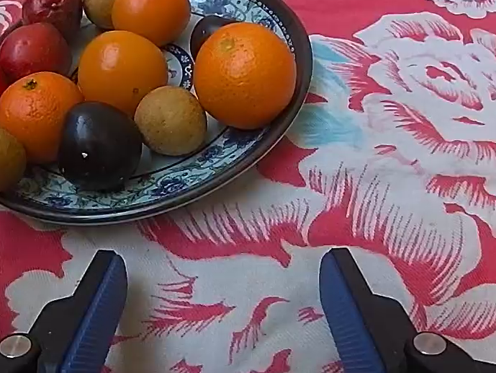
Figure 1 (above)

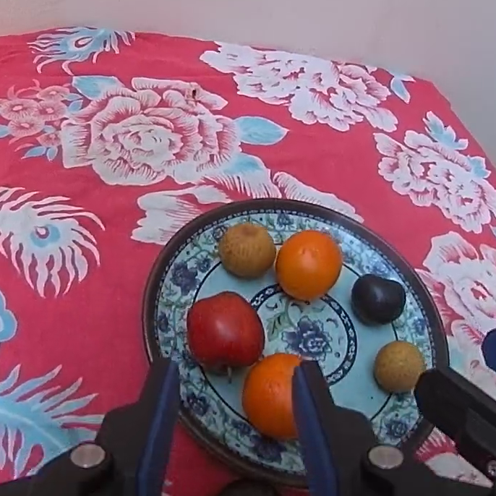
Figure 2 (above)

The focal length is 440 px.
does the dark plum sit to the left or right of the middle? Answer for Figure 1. left
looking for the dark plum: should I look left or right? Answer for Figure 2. right
